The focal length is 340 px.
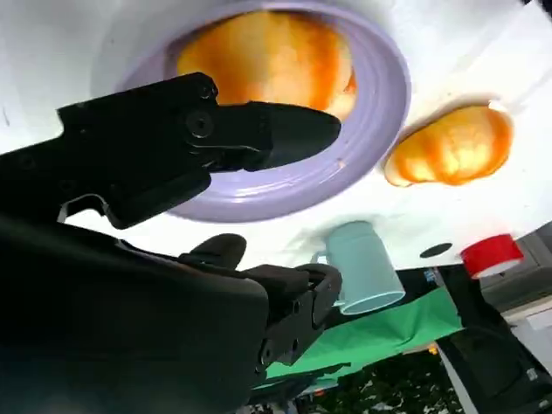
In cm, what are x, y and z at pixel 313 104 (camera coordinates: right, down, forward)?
(2.0, -5.3, 17.8)

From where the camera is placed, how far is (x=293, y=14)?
159 mm

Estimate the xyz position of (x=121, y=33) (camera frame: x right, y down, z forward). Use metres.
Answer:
(-0.075, -0.084, 0.166)

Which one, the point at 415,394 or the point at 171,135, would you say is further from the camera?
the point at 415,394

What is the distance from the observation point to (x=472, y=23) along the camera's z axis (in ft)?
0.690

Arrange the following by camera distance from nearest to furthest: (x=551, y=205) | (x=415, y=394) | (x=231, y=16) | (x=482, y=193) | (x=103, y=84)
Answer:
(x=231, y=16)
(x=103, y=84)
(x=482, y=193)
(x=551, y=205)
(x=415, y=394)

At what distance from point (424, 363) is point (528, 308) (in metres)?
2.567

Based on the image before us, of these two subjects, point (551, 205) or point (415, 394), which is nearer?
point (551, 205)

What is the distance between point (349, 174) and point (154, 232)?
192 millimetres

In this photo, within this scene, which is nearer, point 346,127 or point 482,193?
point 346,127

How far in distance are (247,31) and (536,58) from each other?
0.746ft

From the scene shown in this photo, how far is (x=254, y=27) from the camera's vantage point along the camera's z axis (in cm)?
15.3

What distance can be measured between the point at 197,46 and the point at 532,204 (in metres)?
0.555

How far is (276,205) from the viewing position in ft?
1.009

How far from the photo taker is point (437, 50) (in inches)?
8.74

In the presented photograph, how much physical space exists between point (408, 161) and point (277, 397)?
3.697 ft

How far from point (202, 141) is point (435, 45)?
0.203m

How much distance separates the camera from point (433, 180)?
0.978 feet

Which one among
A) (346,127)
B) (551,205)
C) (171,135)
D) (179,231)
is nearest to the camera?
(171,135)

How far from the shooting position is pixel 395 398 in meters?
3.820

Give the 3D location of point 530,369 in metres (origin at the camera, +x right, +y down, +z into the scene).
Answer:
(0.857, 0.547, 1.137)

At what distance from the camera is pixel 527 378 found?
1.122m

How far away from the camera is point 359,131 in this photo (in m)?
0.263
